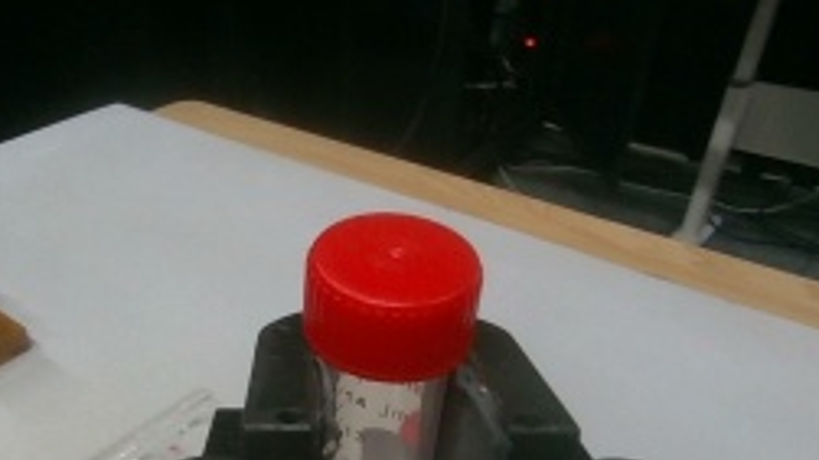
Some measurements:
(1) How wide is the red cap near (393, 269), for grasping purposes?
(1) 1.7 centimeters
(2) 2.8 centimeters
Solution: 1
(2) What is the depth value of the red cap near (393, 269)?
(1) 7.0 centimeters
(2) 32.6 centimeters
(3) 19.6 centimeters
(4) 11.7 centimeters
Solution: 1
